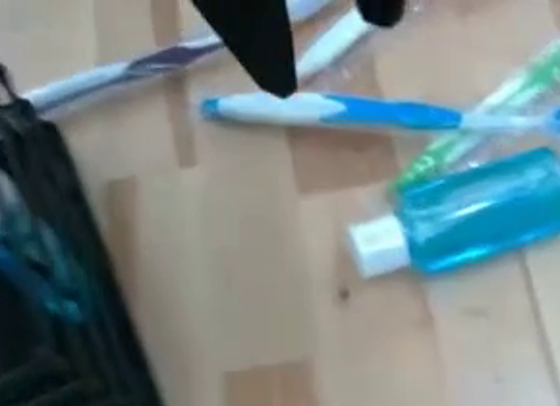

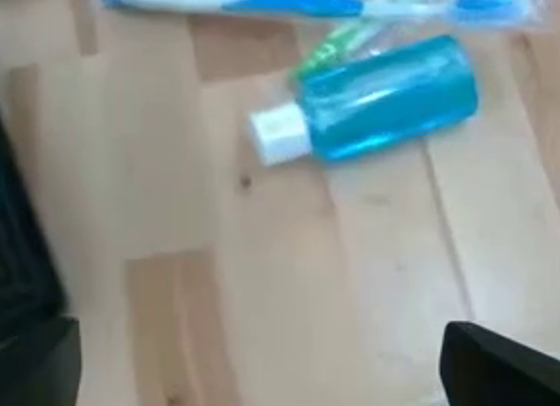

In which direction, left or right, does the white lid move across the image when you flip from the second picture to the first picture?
right
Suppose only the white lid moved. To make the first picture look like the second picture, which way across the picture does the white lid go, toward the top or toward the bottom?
toward the top
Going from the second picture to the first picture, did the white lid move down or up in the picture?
down
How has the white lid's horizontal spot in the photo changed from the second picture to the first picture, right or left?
right
